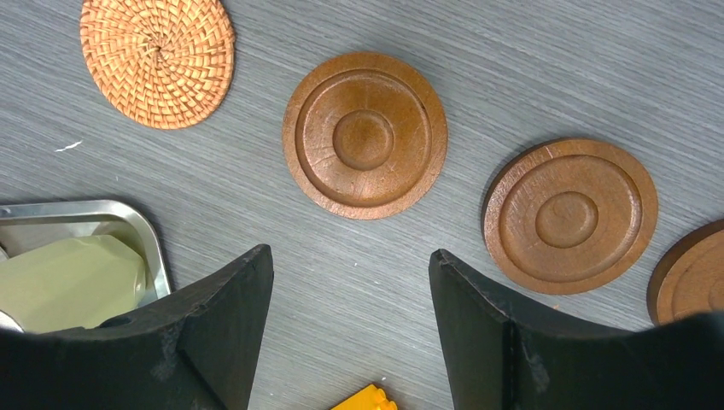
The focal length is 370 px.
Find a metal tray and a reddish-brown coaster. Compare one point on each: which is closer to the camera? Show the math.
Metal tray: at (36, 224), depth ~ 29.9 cm
Reddish-brown coaster: at (365, 124), depth ~ 24.5 cm
Compare the depths: 24.5 < 29.9
Closer to the camera: reddish-brown coaster
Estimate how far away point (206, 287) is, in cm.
9.7
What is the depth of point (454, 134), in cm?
24.6
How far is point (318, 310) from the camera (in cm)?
29.9
